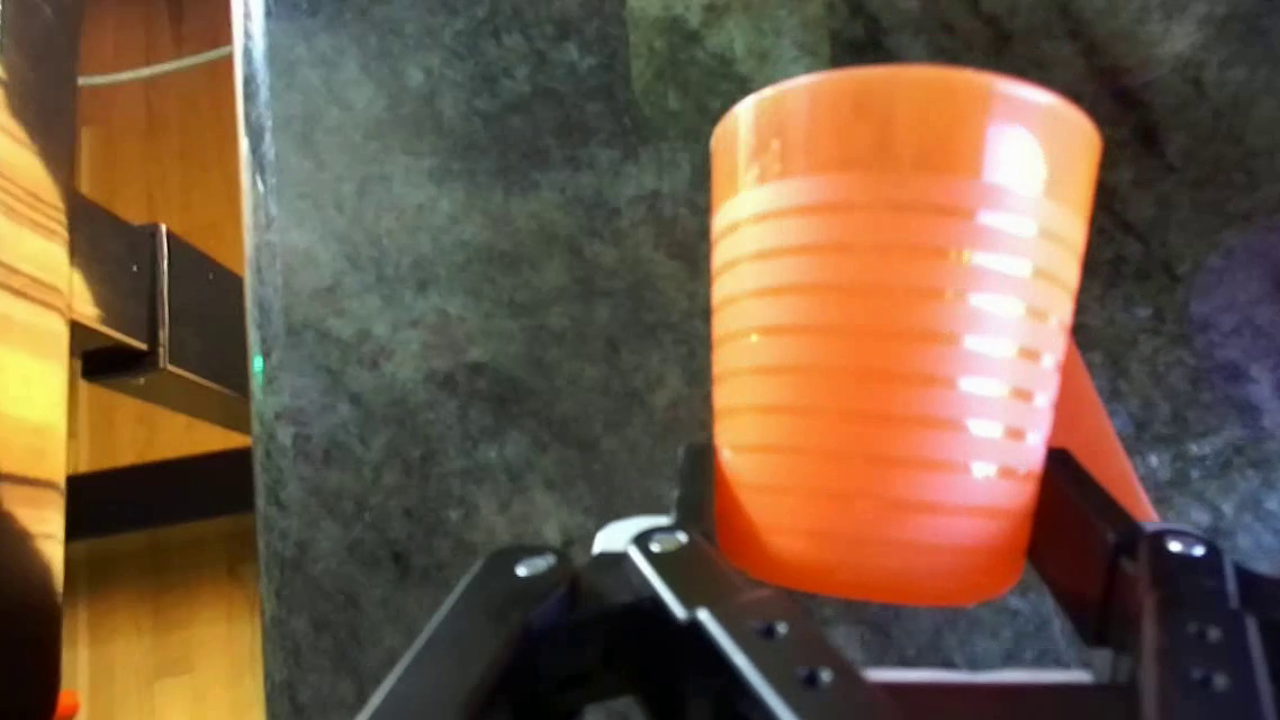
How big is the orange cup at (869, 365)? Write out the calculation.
Physical size ≈ 8.2 cm
Edges: (833, 594), (918, 65)
Size in the image = √((918 − 833)² + (594 − 65)²) = 536 px
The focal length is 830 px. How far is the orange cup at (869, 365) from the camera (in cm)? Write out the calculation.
Distance = focal length × physical size / size in the image = 830 × 8.2 / 536 = 12.7 cm
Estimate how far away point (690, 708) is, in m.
0.105
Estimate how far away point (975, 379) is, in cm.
12.9
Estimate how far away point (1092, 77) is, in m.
0.214
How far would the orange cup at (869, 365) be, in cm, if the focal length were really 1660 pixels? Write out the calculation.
Distance = focal length × physical size / size in the image = 1660 × 8.2 / 536 = 25.4 cm
